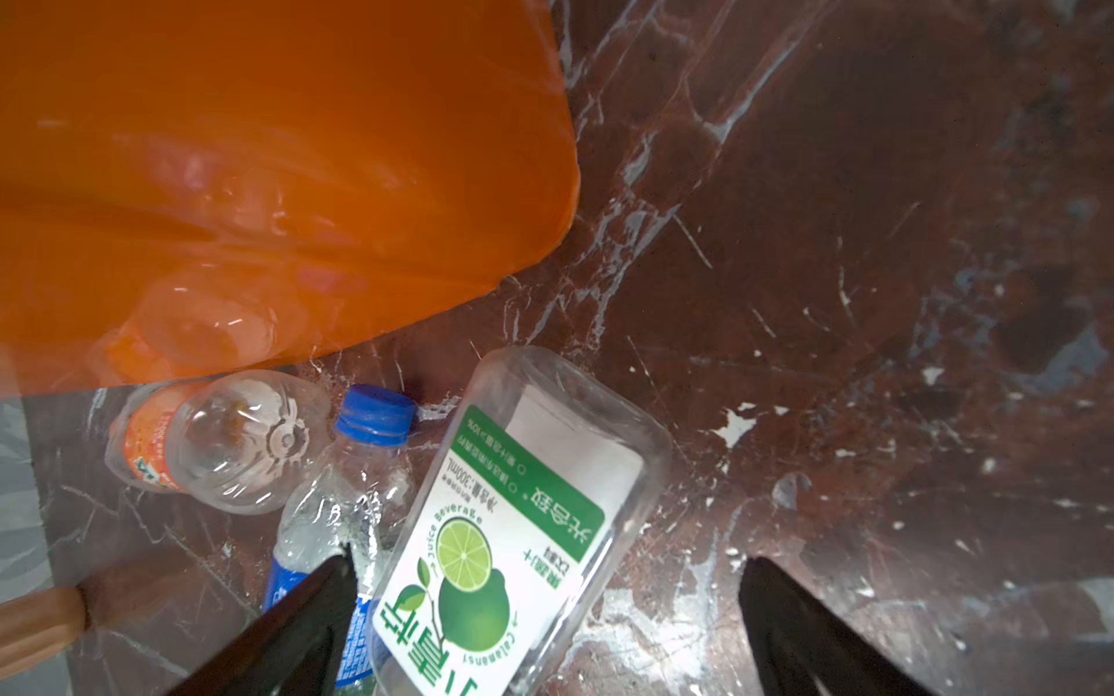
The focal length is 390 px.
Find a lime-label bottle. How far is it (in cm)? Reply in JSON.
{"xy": [512, 529], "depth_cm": 11.9}
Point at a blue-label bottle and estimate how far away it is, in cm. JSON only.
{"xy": [355, 482], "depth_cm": 16.4}
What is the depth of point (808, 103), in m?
0.118
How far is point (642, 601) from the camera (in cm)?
14.3
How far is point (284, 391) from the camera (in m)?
0.191
